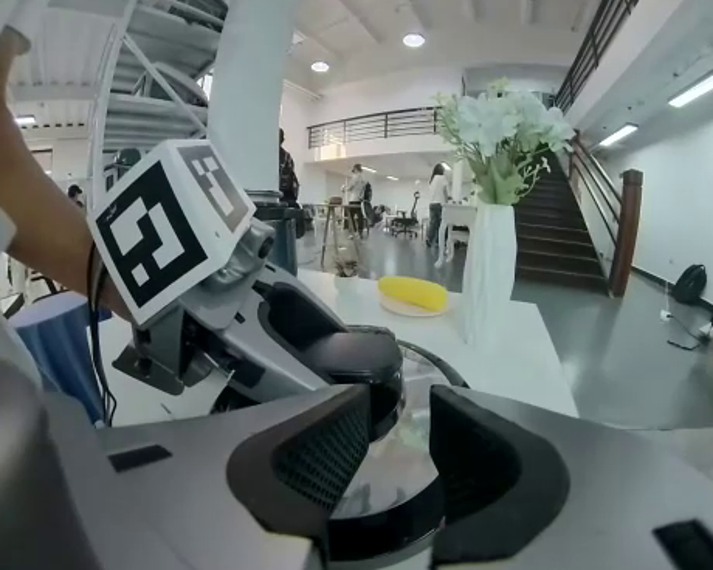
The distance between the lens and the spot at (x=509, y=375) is 25.2 centimeters.
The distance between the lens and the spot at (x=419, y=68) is 486.5 centimeters.
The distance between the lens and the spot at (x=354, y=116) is 614.6 centimeters.
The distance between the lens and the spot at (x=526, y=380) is 23.7 centimeters.
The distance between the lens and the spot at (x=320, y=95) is 639.3 centimeters.
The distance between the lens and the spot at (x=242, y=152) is 85.2 centimeters.
